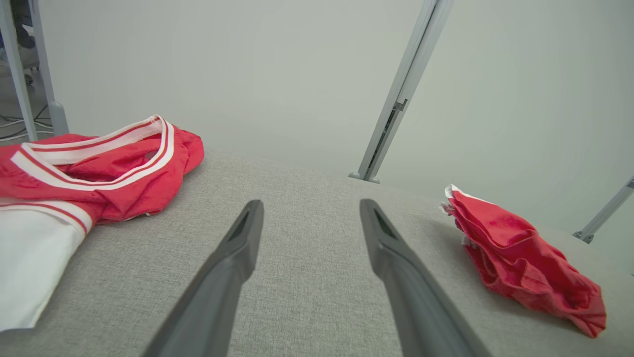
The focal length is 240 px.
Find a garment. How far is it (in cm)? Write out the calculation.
Location: (527, 271)
Endpoints: (506, 296), (538, 233)
Size in pixels = sqrt((538 - 506)^2 + (296 - 233)^2) = 71 px
Real size: about 7.8 cm
Distance = focal length * real size / size in pixels = 240 * 7.8 / 71 = 26.4 cm
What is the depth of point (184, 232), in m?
0.24
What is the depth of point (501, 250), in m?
0.26
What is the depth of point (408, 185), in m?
0.86
